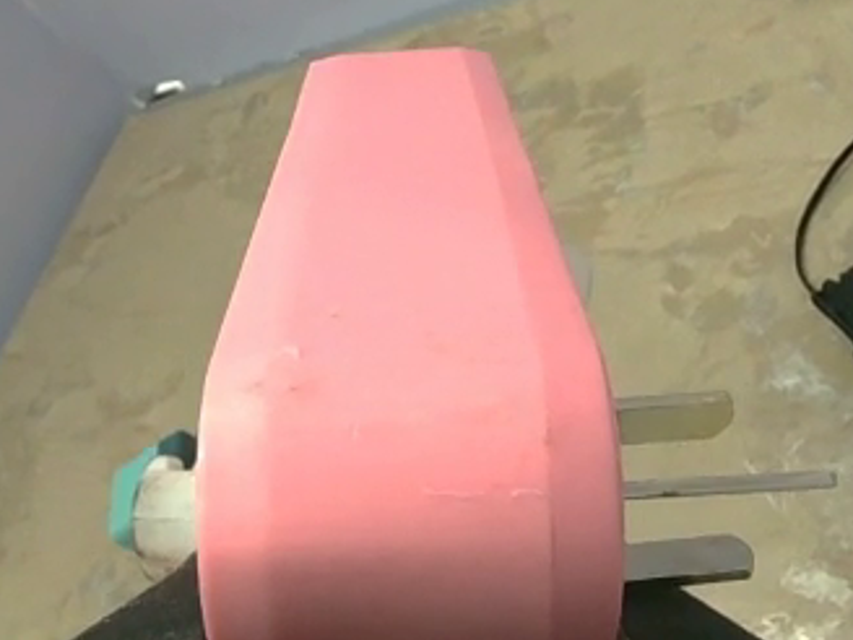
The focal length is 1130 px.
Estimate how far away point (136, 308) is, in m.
0.653
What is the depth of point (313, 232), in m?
0.103
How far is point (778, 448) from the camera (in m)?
0.358
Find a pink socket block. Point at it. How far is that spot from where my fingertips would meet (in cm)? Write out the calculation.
Where the fingertips would meet: at (419, 517), depth: about 14.8 cm
Pink socket block: at (409, 443), depth: about 7.9 cm
Ahead = object depth - fingertip depth = 7.9 - 14.8 = -6.9 cm
Right of the fingertips: about 0.0 cm
Down from the fingertips: about -1.7 cm
Distance = sqrt(ahead^2 + right^2 + down^2) = sqrt((-6.9)^2 + 0.0^2 + (-1.7)^2) = 7.1 cm
